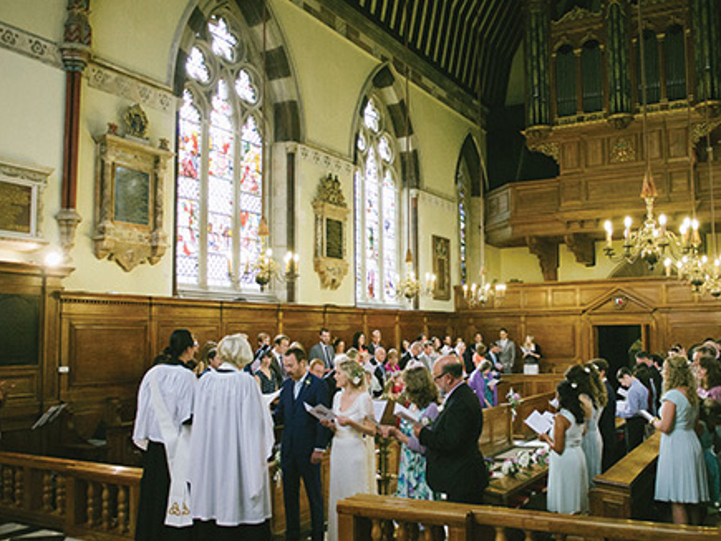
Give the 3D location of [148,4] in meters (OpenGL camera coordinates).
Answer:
(-3.05, 3.86, -9.82)

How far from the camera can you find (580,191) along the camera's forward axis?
15495 millimetres

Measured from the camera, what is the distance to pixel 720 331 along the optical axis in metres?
14.2

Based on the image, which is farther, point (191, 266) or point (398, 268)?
point (398, 268)

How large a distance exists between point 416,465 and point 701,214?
41.8 ft

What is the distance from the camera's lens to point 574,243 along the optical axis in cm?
1655

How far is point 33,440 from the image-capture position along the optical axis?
7.79 meters

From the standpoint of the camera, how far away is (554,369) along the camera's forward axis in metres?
15.8

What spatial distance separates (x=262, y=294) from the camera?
11788 mm

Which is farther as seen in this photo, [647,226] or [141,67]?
[141,67]

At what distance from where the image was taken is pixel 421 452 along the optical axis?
13.6 ft

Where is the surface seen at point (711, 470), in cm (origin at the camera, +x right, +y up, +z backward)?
(276, -157, -486)

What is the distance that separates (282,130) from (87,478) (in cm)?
874

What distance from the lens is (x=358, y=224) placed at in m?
14.7

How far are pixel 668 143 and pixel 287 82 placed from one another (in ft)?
29.5

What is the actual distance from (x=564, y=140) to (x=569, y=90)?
1.28m

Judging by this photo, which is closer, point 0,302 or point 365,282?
point 0,302

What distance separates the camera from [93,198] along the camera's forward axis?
29.2 feet

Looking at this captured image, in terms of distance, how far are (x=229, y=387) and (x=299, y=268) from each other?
8189 mm

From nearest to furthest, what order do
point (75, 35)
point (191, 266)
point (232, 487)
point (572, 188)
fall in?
point (232, 487)
point (75, 35)
point (191, 266)
point (572, 188)

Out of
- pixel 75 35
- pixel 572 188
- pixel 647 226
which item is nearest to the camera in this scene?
pixel 647 226

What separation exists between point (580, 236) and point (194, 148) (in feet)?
33.3

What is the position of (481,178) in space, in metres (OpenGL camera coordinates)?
(3.63, 2.75, -19.23)
